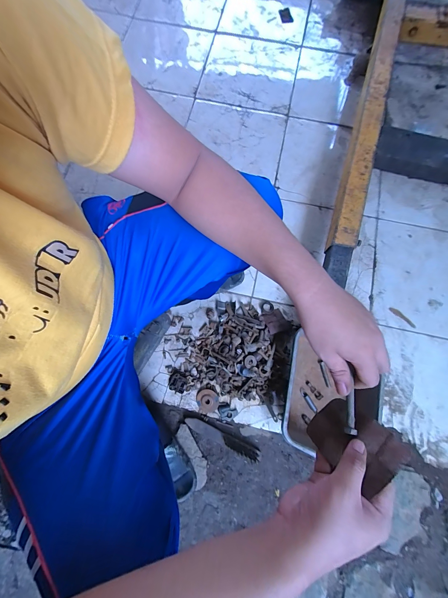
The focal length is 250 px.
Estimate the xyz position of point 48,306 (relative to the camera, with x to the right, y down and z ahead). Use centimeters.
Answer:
(-17.7, 0.8, 25.3)

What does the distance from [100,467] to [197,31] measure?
162.8 cm

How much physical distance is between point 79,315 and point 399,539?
95.5cm

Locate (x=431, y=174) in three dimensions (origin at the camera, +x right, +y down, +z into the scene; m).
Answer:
(0.777, -0.465, 0.942)

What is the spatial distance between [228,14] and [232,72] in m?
0.23

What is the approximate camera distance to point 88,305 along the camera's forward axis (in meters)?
0.33

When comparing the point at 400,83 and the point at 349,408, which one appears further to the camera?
the point at 400,83

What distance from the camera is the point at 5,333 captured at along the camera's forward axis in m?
0.23

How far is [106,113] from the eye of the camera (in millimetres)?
223

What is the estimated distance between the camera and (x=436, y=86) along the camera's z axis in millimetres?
1047

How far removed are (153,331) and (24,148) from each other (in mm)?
538

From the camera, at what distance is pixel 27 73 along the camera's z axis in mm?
165

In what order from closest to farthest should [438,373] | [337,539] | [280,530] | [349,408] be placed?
[337,539], [280,530], [349,408], [438,373]

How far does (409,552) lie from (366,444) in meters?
0.71

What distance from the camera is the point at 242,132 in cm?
100.9

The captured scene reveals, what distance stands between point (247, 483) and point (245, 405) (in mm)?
211

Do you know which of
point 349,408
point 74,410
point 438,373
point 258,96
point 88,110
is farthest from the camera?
point 258,96

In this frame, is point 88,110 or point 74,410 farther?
point 74,410

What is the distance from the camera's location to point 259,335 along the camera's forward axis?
0.79 m

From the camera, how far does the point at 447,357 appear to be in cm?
79.9

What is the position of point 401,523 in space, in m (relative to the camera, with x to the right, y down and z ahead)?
(0.476, 0.599, 0.673)

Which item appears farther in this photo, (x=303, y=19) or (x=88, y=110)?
(x=303, y=19)

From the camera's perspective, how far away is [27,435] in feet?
1.13
